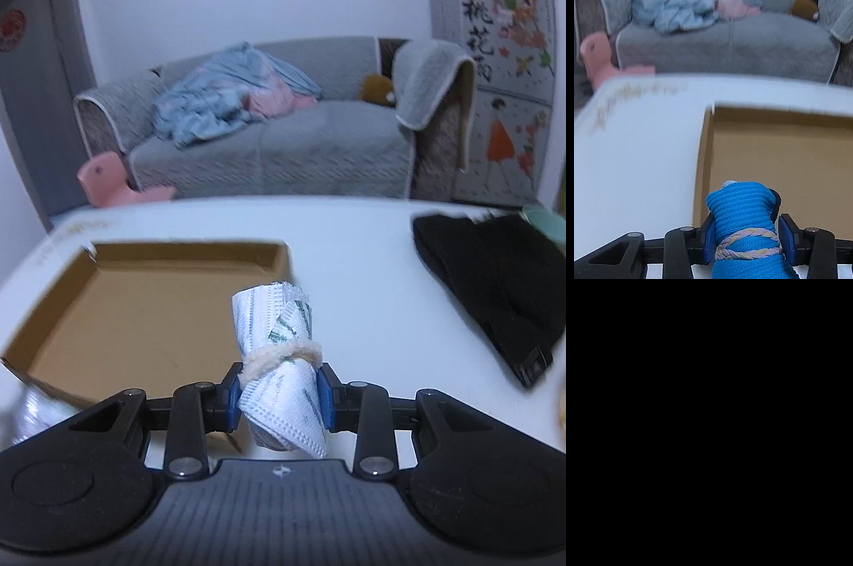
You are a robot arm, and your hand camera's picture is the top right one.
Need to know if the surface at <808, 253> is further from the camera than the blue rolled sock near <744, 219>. no
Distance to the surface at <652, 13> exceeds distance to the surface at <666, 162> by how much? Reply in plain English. The surface at <652, 13> sits 79.2 cm further back.
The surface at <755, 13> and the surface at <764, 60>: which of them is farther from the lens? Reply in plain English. The surface at <755, 13> is the more distant one.
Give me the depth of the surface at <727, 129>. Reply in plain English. I'd say 40.9 cm.
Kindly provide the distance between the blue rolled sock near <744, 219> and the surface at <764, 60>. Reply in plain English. I get 115.7 cm.
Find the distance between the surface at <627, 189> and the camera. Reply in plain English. That's 32.7 cm.
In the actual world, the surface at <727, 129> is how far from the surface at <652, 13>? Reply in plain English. About 106.6 cm apart.
